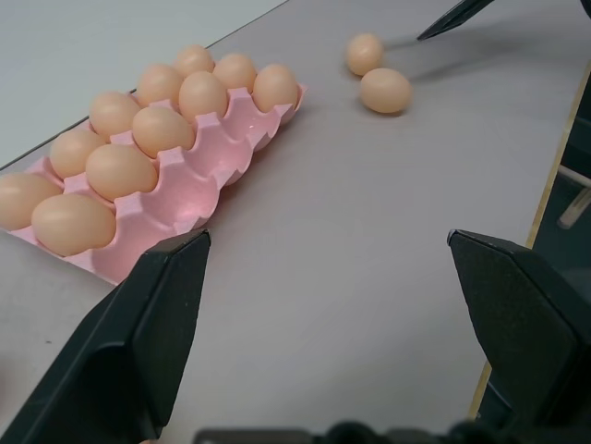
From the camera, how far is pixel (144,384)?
Around 61 mm.
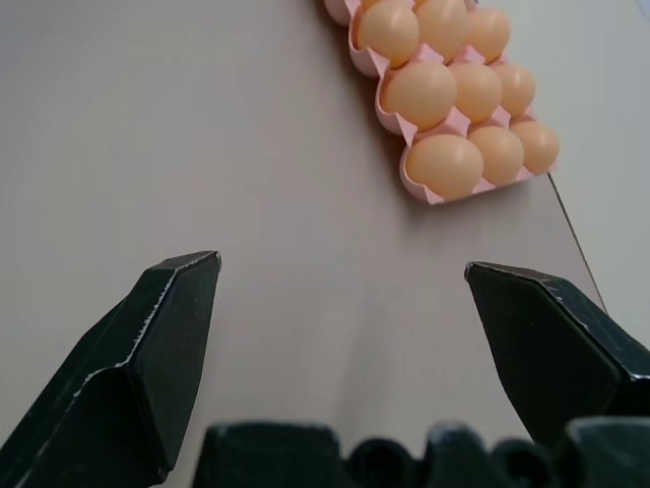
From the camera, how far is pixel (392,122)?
Around 242 mm.
